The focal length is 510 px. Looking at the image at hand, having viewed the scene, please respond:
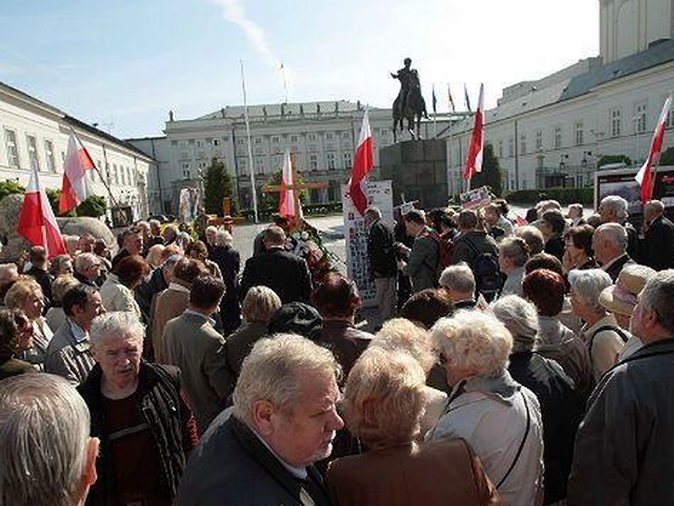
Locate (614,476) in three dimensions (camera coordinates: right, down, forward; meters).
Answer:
(1.09, 0.88, 2.07)

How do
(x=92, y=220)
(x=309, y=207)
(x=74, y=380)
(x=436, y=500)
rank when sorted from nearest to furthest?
(x=436, y=500) → (x=74, y=380) → (x=92, y=220) → (x=309, y=207)

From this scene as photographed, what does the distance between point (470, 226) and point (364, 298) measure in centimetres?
336

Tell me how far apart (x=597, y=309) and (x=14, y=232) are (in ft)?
42.8

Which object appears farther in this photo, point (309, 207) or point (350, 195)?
point (309, 207)

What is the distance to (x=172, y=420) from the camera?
2553 mm

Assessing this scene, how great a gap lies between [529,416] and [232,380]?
2.00 meters

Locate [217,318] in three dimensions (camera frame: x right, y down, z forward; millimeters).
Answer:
(-1172, 638, 4900)

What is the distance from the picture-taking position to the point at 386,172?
15.1 metres

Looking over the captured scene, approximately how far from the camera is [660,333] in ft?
7.13

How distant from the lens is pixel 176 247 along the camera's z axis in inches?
250

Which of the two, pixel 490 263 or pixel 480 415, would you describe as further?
pixel 490 263

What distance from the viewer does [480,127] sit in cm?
1055

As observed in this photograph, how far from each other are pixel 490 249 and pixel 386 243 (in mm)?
1996

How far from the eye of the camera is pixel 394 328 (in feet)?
8.62

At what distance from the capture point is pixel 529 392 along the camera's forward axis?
7.16ft

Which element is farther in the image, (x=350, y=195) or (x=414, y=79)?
(x=414, y=79)

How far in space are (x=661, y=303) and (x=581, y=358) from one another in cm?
82

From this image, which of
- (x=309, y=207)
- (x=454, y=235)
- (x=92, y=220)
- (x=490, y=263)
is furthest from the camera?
(x=309, y=207)

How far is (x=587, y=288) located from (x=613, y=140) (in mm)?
51436

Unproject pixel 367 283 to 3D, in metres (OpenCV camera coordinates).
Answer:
(0.54, 0.54, 9.03)

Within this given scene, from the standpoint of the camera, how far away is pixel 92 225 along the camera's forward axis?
563 inches

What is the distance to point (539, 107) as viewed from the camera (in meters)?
58.5
